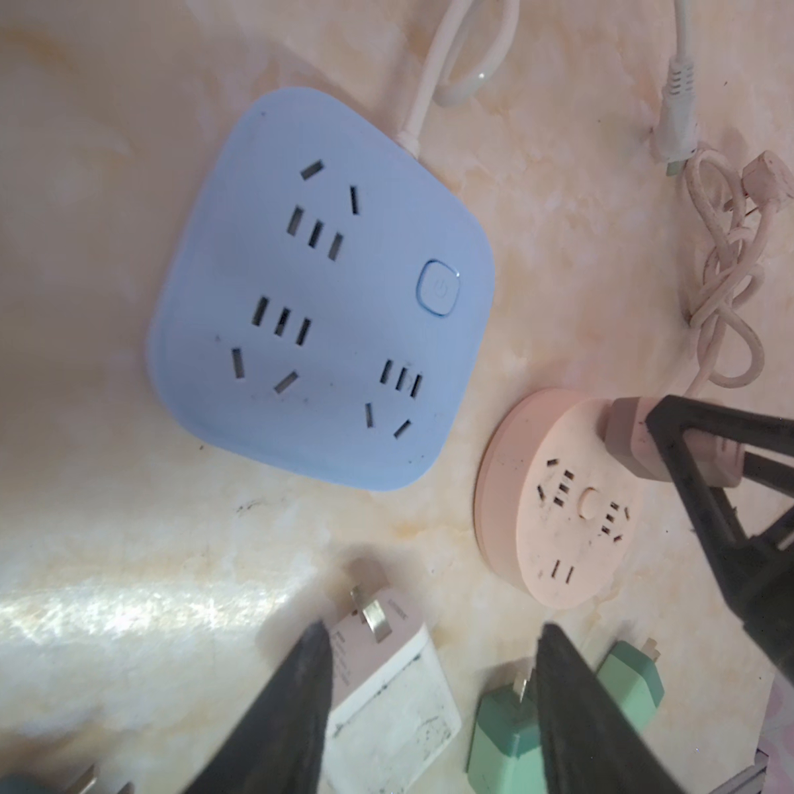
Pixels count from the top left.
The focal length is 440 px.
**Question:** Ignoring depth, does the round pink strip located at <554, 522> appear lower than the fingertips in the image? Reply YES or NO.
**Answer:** NO

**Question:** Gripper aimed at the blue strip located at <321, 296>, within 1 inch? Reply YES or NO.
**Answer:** NO

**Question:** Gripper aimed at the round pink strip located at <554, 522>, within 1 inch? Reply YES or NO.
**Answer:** NO

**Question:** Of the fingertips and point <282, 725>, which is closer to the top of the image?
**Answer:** the fingertips

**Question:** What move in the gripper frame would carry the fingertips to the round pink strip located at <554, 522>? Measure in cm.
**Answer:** right: 5.6 centimetres, down: 5.3 centimetres, forward: 9.6 centimetres

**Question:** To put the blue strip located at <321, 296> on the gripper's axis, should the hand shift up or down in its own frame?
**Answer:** up

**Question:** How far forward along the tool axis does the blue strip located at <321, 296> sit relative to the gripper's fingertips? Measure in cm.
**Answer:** 6.3 centimetres

